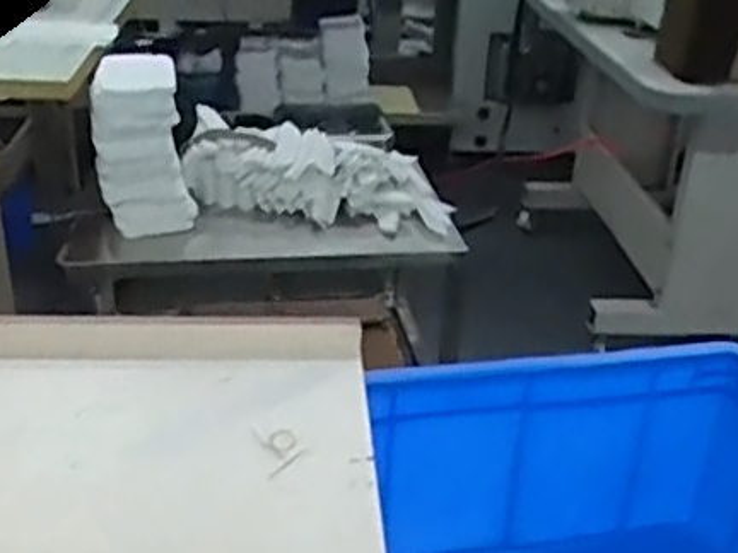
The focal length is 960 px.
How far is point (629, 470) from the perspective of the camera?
85.5cm

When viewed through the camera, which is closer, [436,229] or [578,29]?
[436,229]

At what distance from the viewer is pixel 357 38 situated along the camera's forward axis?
2.903 meters

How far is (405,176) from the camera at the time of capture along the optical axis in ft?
6.130

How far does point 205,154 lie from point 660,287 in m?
1.139

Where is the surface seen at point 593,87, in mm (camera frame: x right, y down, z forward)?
(637, -536, 2741)

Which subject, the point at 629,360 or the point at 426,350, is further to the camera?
the point at 426,350

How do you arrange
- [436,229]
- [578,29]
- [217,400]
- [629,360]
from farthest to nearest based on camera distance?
[578,29] > [436,229] > [629,360] > [217,400]

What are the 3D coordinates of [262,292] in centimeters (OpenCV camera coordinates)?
(-27.7, 4.2, 247.9)

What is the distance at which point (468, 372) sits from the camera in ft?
2.571

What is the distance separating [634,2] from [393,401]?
1.858 metres

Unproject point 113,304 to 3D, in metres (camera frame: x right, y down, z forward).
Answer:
(-0.574, 0.063, 2.142)

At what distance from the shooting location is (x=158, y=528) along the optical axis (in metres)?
0.541

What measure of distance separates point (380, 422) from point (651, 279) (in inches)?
66.41

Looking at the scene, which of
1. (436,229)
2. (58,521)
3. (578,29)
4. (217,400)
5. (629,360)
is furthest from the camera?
(578,29)

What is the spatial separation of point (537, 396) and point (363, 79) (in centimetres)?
221.6

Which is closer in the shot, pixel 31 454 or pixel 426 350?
pixel 31 454

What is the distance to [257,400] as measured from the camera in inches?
25.92

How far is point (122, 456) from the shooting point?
0.594m

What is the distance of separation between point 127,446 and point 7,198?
225.9cm

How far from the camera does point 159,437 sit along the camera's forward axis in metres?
0.613

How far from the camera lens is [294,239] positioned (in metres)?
1.850

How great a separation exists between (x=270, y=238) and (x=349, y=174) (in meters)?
0.199
